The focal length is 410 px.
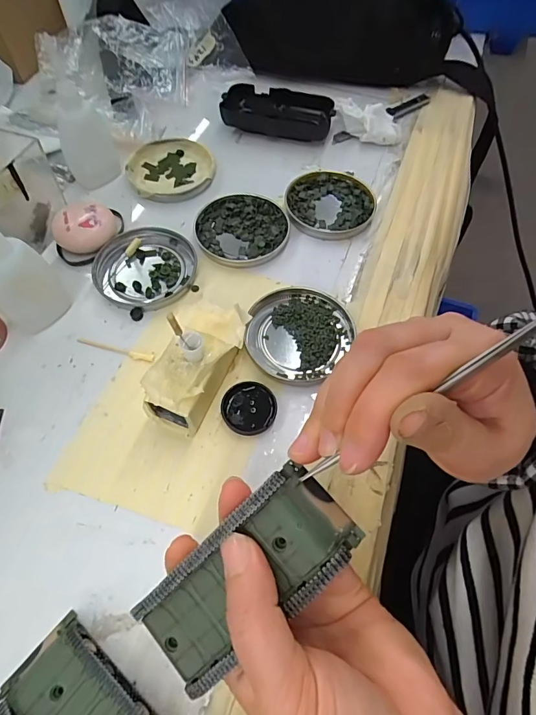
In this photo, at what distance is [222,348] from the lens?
26.3cm

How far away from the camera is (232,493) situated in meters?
0.181

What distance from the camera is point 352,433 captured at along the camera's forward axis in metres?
0.156

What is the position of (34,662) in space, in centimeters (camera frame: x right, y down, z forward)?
(-11.3, 14.8, 20.2)

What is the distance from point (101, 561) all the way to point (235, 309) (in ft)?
0.554

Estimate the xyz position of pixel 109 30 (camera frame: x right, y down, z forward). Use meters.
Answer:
(-0.170, -0.351, 0.445)

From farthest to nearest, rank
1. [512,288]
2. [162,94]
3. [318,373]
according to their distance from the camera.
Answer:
1. [512,288]
2. [162,94]
3. [318,373]

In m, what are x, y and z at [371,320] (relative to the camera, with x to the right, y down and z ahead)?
(0.077, -0.027, 0.309)

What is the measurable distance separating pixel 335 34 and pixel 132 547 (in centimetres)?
53.6

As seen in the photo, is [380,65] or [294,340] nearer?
[294,340]

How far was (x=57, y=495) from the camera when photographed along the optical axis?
248 millimetres

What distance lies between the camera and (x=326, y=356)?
0.294 meters

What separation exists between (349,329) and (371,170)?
195 mm

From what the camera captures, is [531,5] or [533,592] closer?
[533,592]

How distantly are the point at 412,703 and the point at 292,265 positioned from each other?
27.6cm

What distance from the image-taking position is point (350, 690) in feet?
0.475

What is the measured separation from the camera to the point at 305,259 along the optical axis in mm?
343

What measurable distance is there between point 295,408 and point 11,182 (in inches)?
10.09

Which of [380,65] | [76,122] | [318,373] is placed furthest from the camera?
[380,65]

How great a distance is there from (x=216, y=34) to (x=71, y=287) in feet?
1.167

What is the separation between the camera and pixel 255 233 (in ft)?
1.161

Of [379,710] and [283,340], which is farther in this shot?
[283,340]

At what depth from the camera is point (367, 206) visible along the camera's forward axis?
364mm
